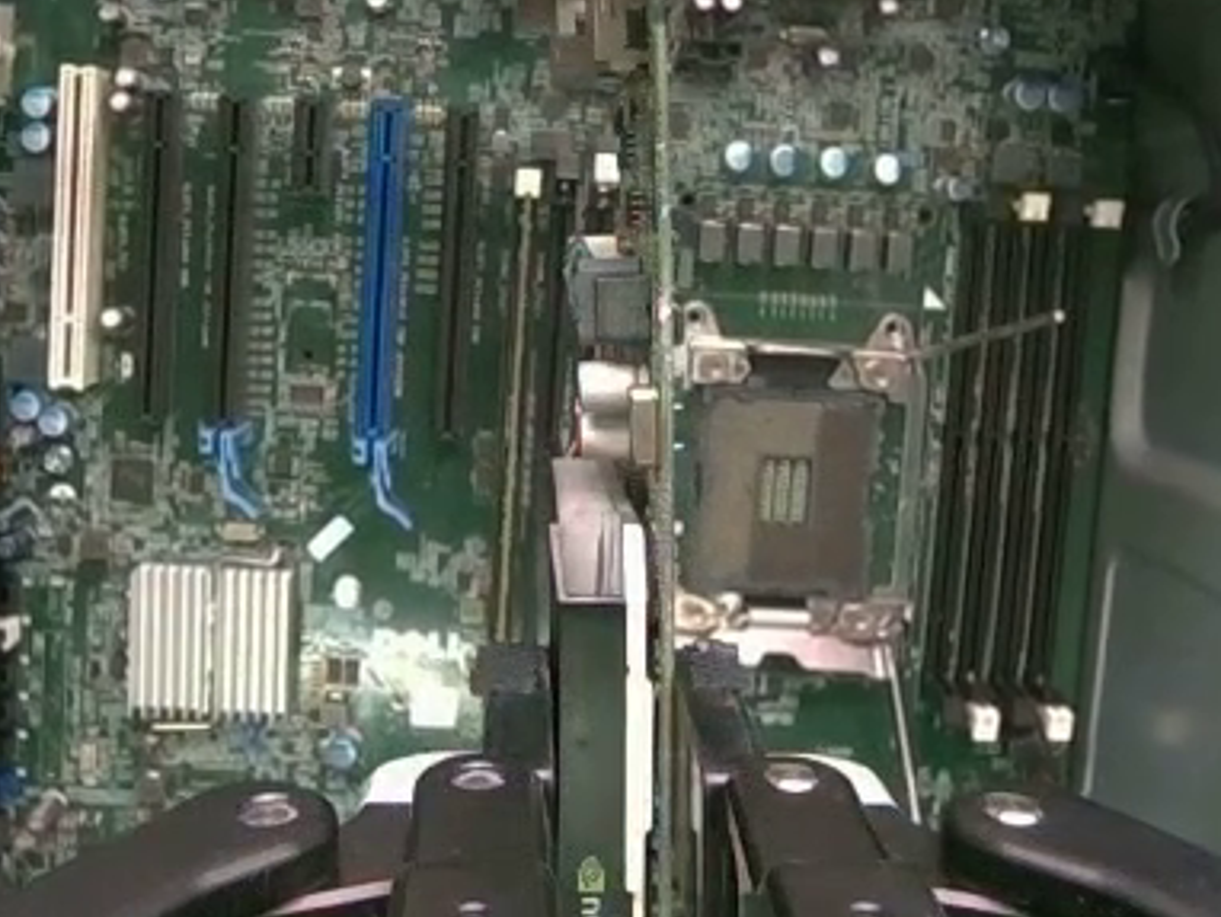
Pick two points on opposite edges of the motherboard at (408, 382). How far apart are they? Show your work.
Physical size ≈ 30.7 cm
Edge pixels: (0, 405), (1108, 345)
Apparent size = √((1108 - 0)² + (405 - 345)²) = 1110 px
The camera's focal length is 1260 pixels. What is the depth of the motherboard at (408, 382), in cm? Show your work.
Distance from the camera = focal length · physical size / apparent size = 1260 · 30.7 / 1110 = 34.8 cm
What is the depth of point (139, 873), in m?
0.090
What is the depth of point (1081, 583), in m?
0.358
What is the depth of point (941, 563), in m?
0.355
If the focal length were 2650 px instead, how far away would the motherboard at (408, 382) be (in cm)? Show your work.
Distance from the camera = focal length · physical size / apparent size = 2650 · 30.7 / 1110 = 73.3 cm
